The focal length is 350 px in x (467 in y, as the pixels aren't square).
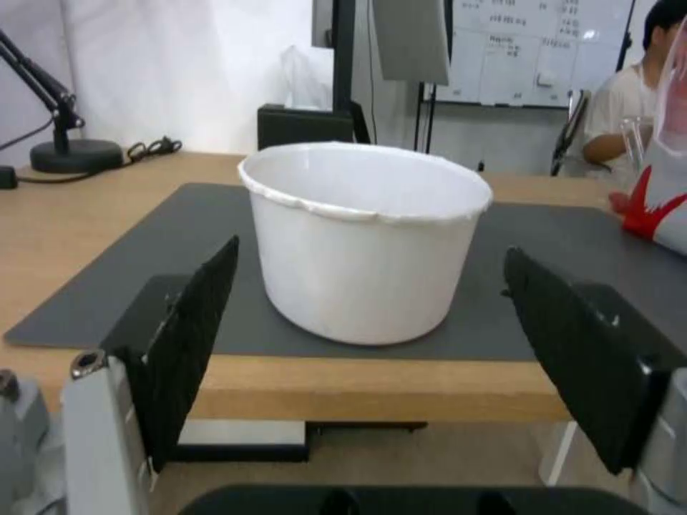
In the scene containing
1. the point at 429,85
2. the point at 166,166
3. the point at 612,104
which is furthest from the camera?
the point at 429,85

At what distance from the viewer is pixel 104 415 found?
0.06 m

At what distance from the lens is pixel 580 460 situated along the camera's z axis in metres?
1.22

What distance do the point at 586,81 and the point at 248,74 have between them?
314.5 centimetres

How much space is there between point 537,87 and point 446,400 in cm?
320.2

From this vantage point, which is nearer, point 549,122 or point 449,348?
point 449,348

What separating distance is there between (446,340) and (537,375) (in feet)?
0.23

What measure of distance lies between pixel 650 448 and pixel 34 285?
44.3 cm

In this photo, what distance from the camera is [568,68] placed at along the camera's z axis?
283.7cm

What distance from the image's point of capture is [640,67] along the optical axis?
1.85m

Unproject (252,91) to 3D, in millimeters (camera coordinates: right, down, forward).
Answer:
(-213, -291, 814)

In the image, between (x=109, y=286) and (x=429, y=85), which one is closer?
(x=109, y=286)

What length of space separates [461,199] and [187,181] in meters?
0.50

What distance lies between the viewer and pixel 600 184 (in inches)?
34.00

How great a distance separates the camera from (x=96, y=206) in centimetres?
50.2

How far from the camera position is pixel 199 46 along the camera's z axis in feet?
2.56

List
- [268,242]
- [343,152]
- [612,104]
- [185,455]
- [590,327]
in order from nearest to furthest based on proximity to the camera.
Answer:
[590,327], [268,242], [343,152], [185,455], [612,104]

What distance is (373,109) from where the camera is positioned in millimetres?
2886

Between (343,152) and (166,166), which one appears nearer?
(343,152)

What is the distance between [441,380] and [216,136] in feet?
2.44

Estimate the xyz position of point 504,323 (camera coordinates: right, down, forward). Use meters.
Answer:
(0.151, 0.047, 0.325)

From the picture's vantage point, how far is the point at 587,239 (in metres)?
0.53

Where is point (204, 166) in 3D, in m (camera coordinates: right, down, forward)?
(-0.296, -0.145, 0.738)
